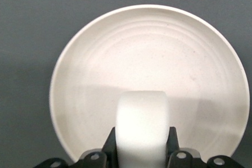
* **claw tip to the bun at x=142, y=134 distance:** 3 centimetres
